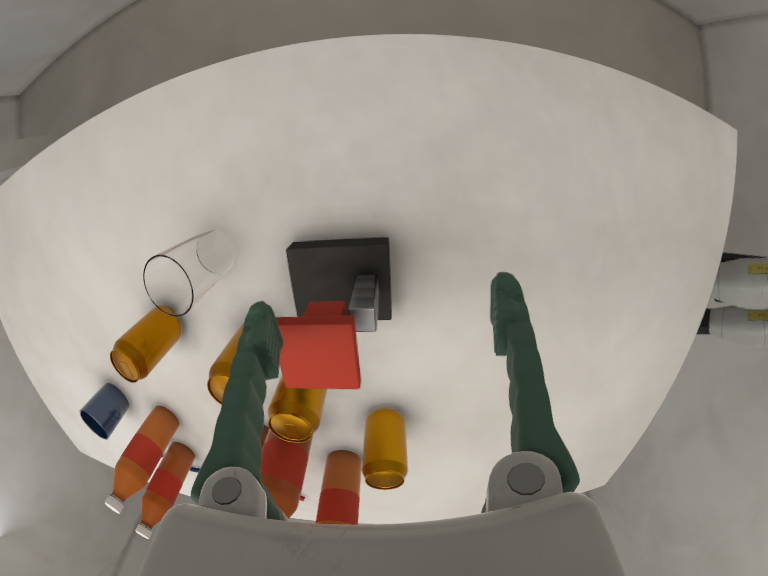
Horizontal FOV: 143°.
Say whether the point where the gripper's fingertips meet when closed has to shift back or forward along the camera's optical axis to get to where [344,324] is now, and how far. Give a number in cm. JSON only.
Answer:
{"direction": "forward", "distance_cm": 2.5}

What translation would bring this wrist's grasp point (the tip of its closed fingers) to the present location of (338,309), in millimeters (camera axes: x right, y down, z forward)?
(-36, 4, 72)

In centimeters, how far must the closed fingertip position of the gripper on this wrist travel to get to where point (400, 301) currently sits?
19.4

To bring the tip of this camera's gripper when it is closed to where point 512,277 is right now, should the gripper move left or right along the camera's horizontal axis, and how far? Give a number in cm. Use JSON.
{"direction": "right", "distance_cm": 7.0}

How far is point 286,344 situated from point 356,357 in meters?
0.051

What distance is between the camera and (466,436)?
478 mm

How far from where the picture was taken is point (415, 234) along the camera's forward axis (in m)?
0.334

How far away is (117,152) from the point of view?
0.920ft

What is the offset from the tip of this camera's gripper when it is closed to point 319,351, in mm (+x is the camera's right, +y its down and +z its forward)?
(-44, 31, 34)

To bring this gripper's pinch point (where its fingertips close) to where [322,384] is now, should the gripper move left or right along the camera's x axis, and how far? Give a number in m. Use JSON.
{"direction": "left", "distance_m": 0.045}

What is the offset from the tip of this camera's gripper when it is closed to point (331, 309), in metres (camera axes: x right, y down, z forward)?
(-0.041, 0.004, 0.072)

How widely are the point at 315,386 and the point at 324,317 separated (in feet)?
0.192

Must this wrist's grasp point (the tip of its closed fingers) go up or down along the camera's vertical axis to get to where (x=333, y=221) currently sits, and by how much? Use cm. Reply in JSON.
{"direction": "up", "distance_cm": 8.6}

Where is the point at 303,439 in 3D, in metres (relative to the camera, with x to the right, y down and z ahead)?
(-0.092, 0.173, 0.316)

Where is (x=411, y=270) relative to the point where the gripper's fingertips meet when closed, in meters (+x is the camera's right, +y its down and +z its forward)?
(0.033, -0.034, 0.176)

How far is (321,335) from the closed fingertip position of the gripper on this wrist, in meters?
0.053

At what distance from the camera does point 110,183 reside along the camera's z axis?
0.297 m

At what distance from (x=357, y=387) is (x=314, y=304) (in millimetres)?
80

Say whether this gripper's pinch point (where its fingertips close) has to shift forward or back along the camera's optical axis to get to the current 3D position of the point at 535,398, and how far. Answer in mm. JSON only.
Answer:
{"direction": "back", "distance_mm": 92}

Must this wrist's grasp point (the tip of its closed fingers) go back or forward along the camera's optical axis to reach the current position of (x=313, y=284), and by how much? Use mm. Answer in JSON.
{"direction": "forward", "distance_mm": 154}
